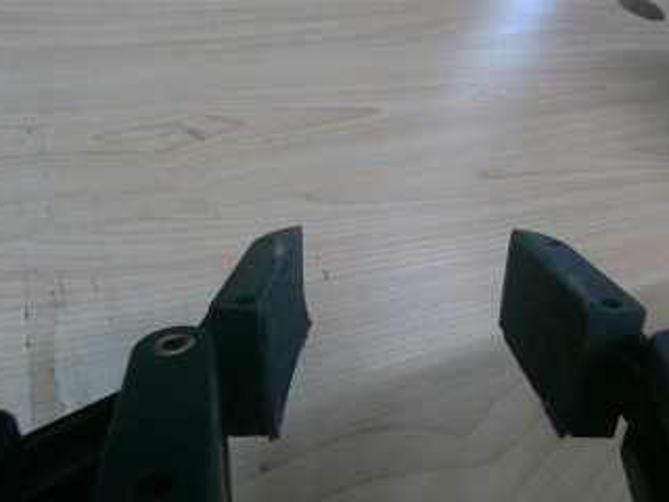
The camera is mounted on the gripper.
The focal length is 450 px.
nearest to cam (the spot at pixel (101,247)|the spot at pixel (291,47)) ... The spot at pixel (101,247)
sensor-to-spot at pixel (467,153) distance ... 23.0 cm
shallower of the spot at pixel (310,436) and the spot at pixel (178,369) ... The spot at pixel (178,369)
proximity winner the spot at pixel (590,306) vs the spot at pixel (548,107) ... The spot at pixel (590,306)
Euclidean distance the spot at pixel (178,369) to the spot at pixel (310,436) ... 8.6 cm
